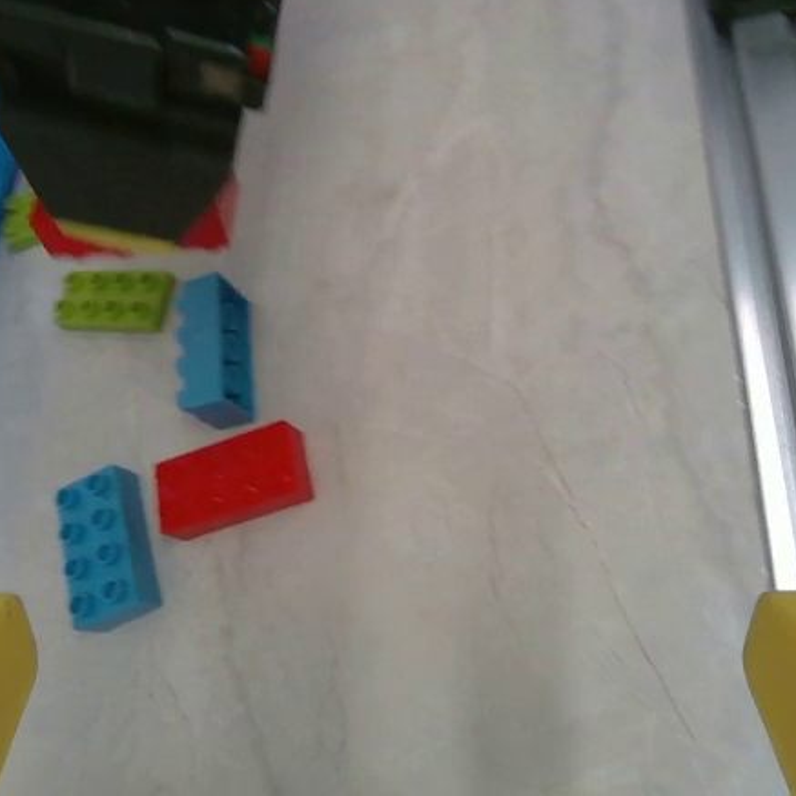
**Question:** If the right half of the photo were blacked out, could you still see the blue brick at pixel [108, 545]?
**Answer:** Yes

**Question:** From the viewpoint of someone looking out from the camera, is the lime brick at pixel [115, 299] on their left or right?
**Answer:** Left

